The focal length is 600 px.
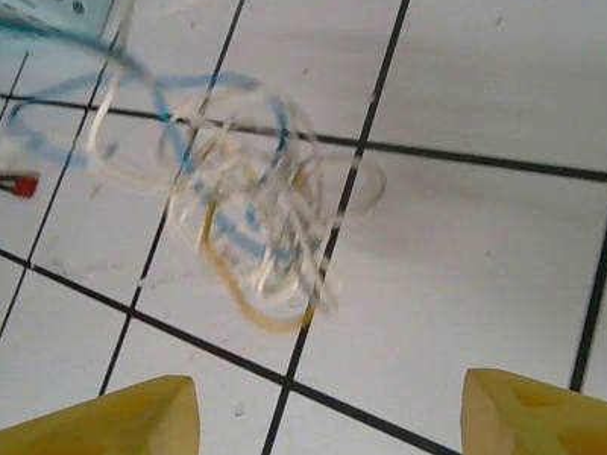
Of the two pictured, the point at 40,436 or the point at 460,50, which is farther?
the point at 460,50

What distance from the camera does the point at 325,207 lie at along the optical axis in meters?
0.249

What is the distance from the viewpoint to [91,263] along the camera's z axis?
12.72 inches

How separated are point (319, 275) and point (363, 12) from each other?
0.120 m

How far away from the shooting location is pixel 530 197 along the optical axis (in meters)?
0.204

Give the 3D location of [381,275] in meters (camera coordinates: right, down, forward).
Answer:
(0.030, 0.018, 0.227)

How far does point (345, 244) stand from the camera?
24.0cm

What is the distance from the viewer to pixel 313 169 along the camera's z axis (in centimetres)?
25.8

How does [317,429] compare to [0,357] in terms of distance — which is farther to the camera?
[0,357]

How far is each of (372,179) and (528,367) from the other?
0.091 meters

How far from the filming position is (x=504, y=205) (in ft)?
0.681

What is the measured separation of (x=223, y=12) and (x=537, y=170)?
0.194 meters

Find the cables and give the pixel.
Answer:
(252, 200)

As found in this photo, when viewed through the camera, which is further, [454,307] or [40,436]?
[454,307]

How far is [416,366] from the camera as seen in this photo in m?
0.212

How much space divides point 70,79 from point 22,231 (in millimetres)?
102

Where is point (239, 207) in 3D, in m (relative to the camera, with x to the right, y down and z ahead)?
(-0.029, -0.010, 0.275)

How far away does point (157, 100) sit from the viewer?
0.330 meters
